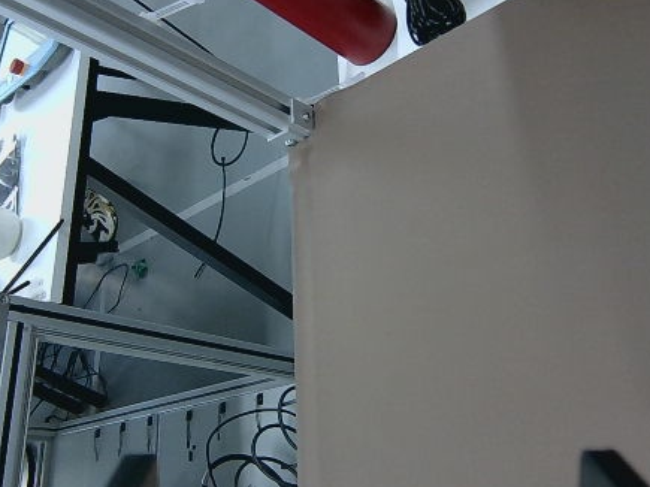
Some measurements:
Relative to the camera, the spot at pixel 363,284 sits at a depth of 53 cm.
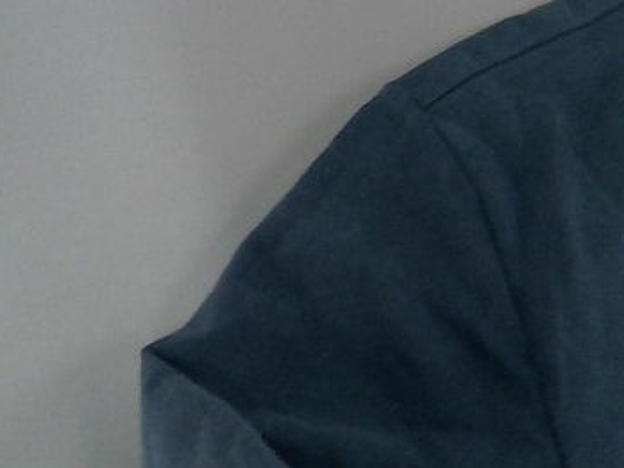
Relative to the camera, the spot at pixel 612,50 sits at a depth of 30 cm.
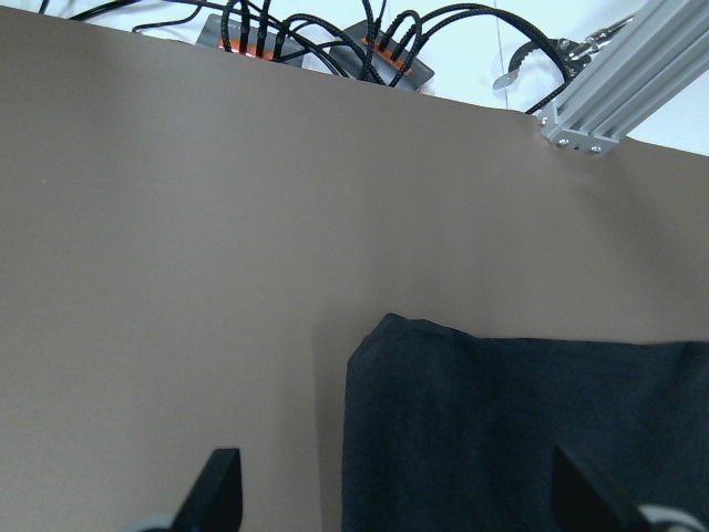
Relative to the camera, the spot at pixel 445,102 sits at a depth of 47 cm.
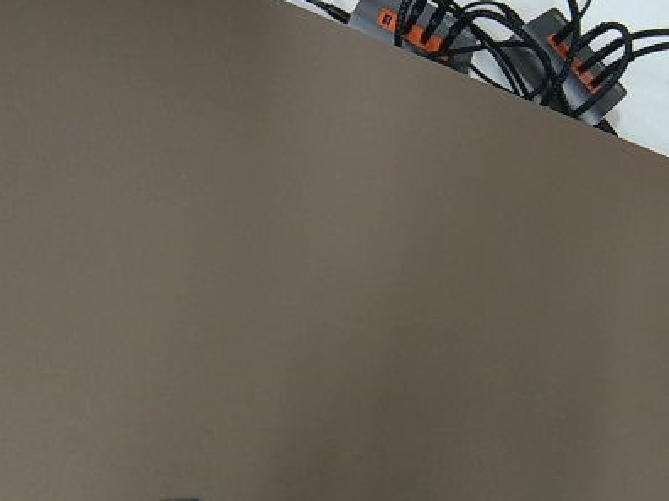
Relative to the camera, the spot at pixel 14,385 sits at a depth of 39 cm.
